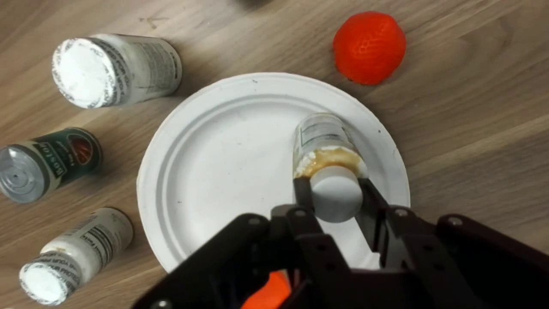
From this vantage point, how far off is the point at column 91, row 129? Roughly is fine.
~284 millimetres
What's the camera depth reading for the point at column 269, row 27? Roughly is fine.
~233 millimetres
For my depth test, please say which of the point at column 51, row 210 and the point at column 257, row 50 is the farther object.
the point at column 51, row 210
What is the distance between the camera and the point at column 434, row 40? Roughly is fine.
~219 millimetres
Camera distance of the point at column 523, row 77? Roughly is fine.
~218 millimetres
depth of the point at column 289, row 55
Roughly is fine.
~237 millimetres
How far from the point at column 51, row 210 is the point at column 523, row 77? Roughly is fine.
~427 millimetres
